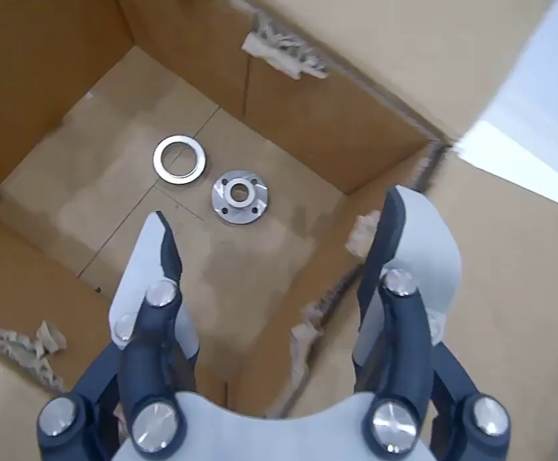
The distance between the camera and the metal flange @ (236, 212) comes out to 12.8 inches.
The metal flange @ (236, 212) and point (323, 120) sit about 5.1 inches from each other.
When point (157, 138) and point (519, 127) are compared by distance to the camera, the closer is point (157, 138).
